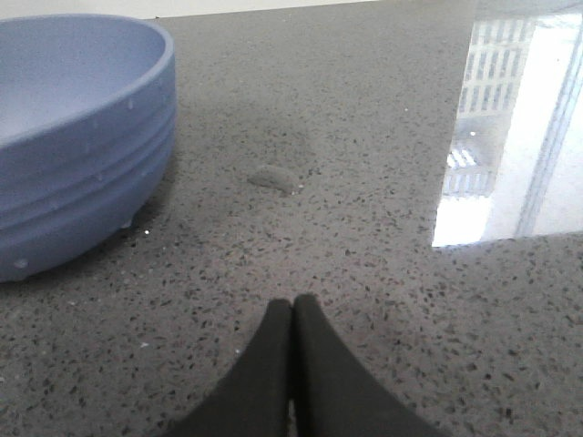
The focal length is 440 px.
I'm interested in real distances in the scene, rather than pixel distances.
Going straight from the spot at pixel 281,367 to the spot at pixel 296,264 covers 4 inches.
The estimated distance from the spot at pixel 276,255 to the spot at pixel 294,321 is 3 inches.
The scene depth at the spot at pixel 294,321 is 4 inches.
